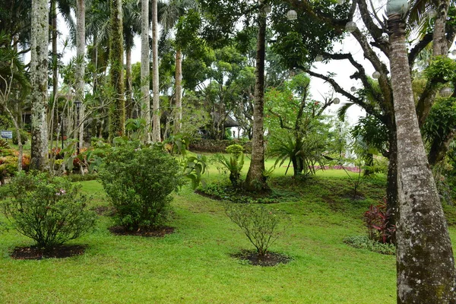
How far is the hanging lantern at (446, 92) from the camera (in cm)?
784.8
